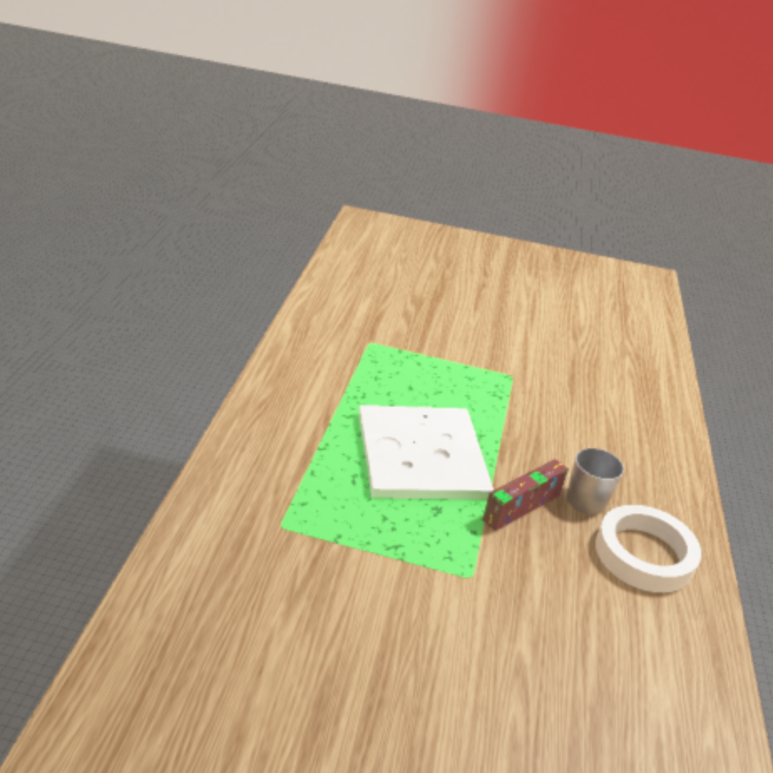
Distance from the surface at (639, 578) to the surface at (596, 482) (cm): 11.1
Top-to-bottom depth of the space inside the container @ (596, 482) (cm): 5.1
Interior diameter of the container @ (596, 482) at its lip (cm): 5.1
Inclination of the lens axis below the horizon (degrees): 35
